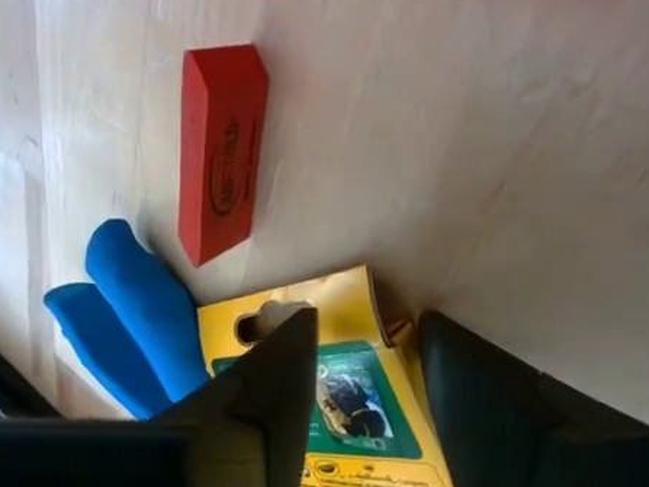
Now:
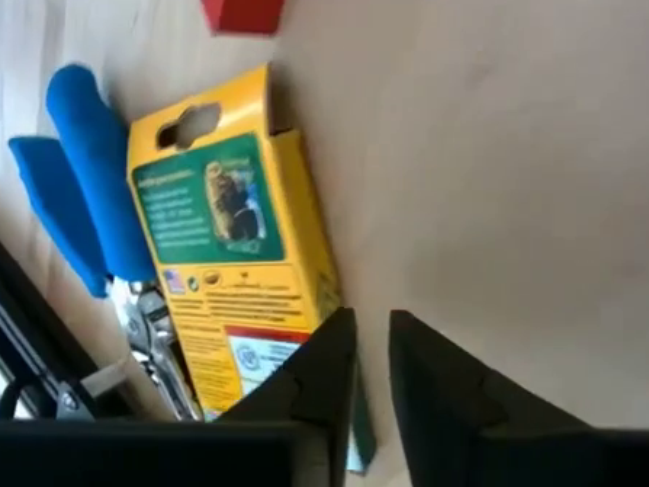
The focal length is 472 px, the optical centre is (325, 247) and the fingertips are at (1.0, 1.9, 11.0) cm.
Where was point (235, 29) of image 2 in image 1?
[214, 254]
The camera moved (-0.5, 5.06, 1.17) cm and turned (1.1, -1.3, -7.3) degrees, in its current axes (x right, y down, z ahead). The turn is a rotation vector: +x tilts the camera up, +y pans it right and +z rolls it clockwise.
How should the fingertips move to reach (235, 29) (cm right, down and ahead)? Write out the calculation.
In image 1: (214, 254)
Lens distortion: small
With the camera's turn undone = (214, 254) rotated by (-1.1, 1.3, 7.3) degrees = (225, 250)
Parallax in y = 250 − 29 = 221 px
Pixels from centre = 250 − 247 = 3 px
Depth = (focal length × move down − pixels from centre × move ahead) ÷ parallax = (472 × 5.06 − 3 × 1.17) ÷ 221 = (2388.32 − 3.51) ÷ 221 = 2384.81 ÷ 221 = 10.8 cm
Right of the camera = (x − centre x) × depth ÷ focal length = (235 − 325) × 10.8 ÷ 472 = -2.1 cm
Down from the camera = (y − centre y) × depth ÷ focal length = (29 − 247) × 10.8 ÷ 472 = -5.0 cm
From the fingertips = (right, down, depth) − fingertips = (-2.1, -5.0, 10.8) − (1.0, 1.9, 11.0) = (-3.1, -6.9, -0.2) cm
Between the fingers? no
